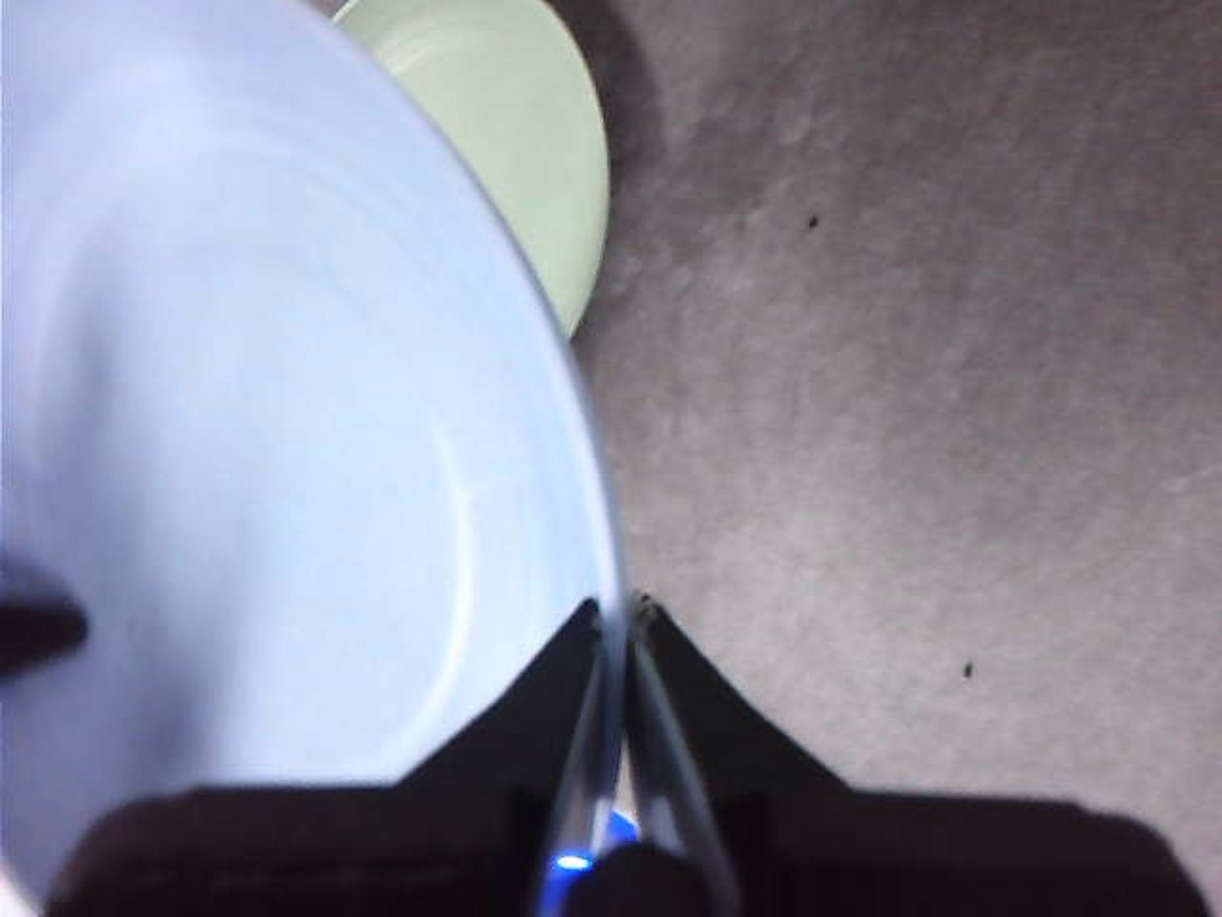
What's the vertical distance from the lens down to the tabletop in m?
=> It's 0.308 meters up.
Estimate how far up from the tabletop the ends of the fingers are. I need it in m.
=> The tips are 0.195 meters up.
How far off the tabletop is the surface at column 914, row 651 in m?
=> Its height is 0.000 meters.
